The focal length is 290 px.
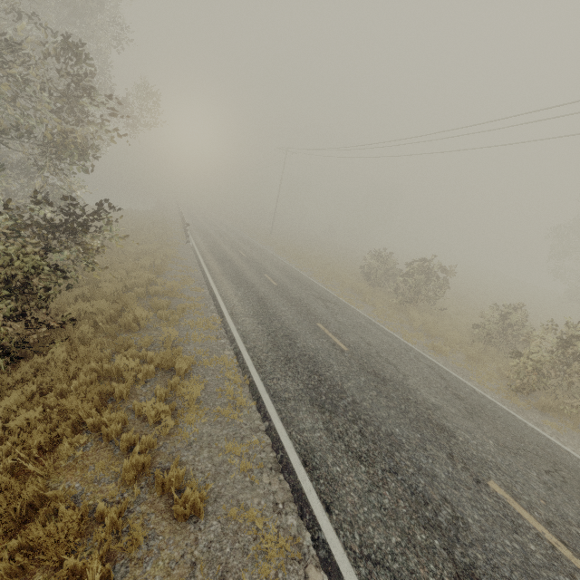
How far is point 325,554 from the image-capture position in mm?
4125

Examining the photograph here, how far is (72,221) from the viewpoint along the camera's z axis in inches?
359

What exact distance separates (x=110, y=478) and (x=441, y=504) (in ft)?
18.4

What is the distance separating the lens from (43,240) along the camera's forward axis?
8086 mm

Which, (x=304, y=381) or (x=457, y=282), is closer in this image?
(x=304, y=381)

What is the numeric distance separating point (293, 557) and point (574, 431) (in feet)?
31.3

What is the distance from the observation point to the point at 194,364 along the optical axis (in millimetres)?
8086

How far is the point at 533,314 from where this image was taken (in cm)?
2394

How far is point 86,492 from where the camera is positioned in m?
4.41

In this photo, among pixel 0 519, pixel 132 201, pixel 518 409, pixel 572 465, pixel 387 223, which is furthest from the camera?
pixel 387 223

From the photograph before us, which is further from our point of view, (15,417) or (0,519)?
(15,417)

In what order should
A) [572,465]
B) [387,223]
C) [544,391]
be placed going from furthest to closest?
[387,223] > [544,391] > [572,465]

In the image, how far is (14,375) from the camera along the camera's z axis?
582 centimetres

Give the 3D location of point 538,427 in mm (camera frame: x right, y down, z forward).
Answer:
(7204, 3976, 8398)

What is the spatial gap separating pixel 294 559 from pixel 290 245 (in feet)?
107

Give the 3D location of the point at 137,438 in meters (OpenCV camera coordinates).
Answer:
(-2.77, 2.69, 5.26)

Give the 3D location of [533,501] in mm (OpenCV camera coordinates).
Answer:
(4605, 4005, 5488)

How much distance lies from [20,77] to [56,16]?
10.7 m

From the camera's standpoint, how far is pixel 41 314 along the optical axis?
28.0 feet

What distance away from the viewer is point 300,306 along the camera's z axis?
45.2 feet

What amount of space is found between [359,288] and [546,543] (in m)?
15.5

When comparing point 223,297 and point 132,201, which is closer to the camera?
point 223,297
